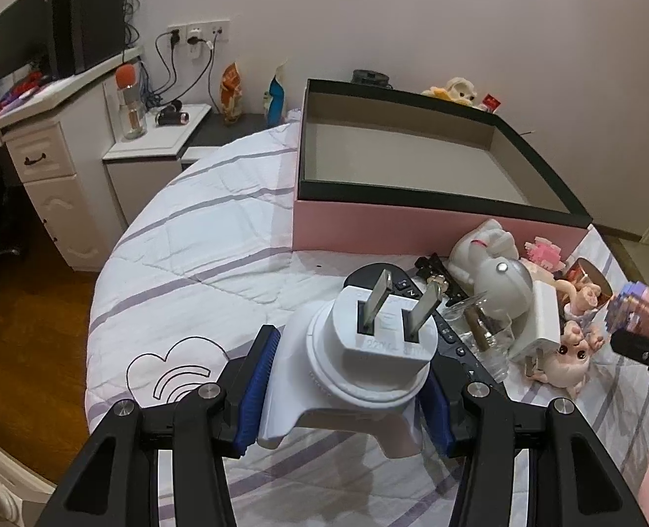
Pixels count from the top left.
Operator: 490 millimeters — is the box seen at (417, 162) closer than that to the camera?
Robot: Yes
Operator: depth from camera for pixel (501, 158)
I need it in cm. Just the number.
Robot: 35
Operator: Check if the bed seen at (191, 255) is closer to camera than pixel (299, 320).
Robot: No
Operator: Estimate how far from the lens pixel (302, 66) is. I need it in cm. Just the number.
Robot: 94
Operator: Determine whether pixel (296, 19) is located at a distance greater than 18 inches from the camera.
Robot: Yes
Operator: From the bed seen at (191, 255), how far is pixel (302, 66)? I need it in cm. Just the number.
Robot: 103
